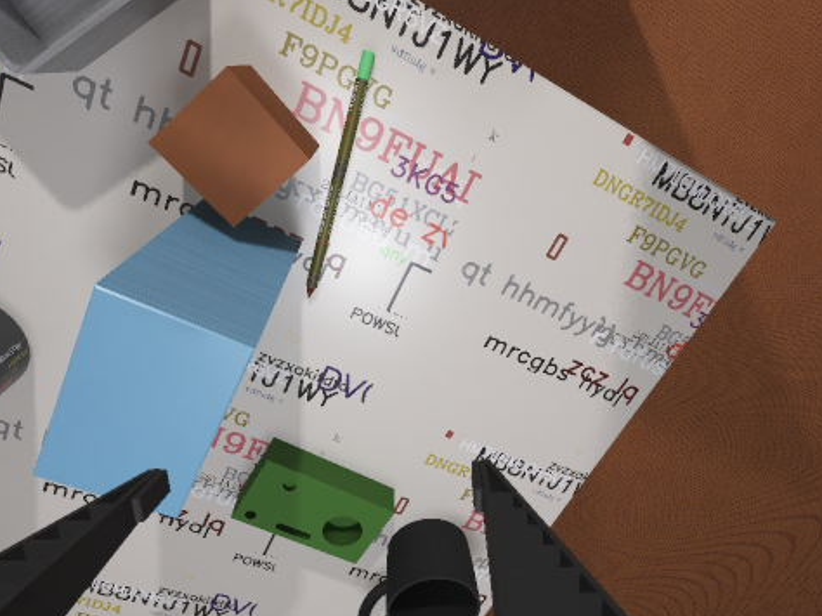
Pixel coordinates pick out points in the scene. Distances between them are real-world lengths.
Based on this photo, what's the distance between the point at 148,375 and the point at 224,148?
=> 11.9 centimeters
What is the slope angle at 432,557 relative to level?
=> 89°
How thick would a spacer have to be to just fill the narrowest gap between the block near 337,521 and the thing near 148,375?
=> 6.2 centimeters
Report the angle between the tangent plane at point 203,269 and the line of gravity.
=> 0°
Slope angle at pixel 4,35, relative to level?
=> 90°
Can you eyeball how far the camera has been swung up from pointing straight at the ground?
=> 23°
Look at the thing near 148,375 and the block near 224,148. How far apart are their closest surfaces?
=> 0.8 centimeters
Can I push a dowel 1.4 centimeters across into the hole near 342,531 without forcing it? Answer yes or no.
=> yes
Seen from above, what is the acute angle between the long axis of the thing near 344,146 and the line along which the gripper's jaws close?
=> 70°
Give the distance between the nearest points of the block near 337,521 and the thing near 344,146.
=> 11.2 centimeters
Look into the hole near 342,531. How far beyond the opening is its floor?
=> 2.0 centimeters
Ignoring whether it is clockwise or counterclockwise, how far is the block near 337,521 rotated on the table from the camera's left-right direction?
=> 32°
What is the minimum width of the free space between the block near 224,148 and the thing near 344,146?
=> 1.0 centimeters
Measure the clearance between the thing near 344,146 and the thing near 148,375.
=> 0.8 centimeters
